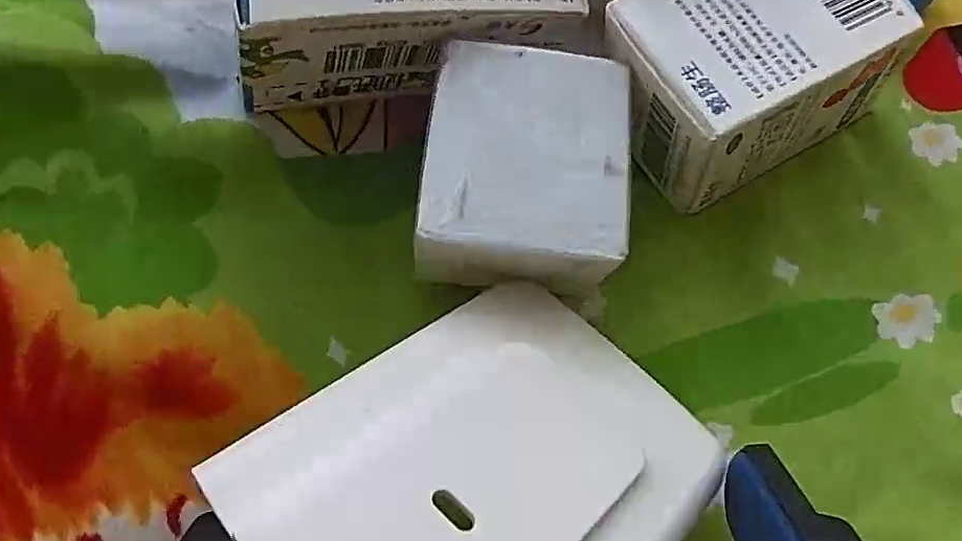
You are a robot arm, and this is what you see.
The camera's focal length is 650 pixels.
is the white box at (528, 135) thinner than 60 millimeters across yep
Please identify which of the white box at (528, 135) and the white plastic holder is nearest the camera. the white plastic holder
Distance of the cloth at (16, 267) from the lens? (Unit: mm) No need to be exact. 96 millimeters
